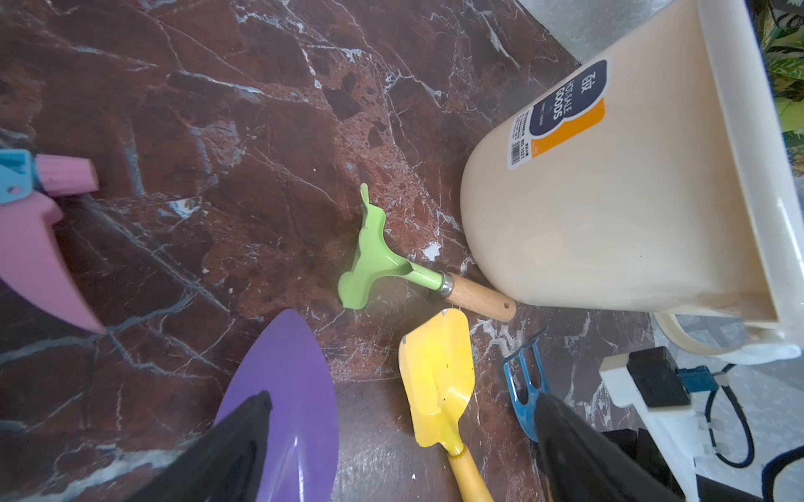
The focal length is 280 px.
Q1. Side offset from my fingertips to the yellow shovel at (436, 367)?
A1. 2.8 centimetres to the right

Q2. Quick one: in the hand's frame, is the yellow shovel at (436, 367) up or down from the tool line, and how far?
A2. 8.6 centimetres down

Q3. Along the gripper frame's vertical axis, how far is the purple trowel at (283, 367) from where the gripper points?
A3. 3.2 centimetres down

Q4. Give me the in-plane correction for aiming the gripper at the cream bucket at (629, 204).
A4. 12.1 centimetres to the right, 4.1 centimetres up

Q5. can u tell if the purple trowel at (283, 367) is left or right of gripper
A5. Left

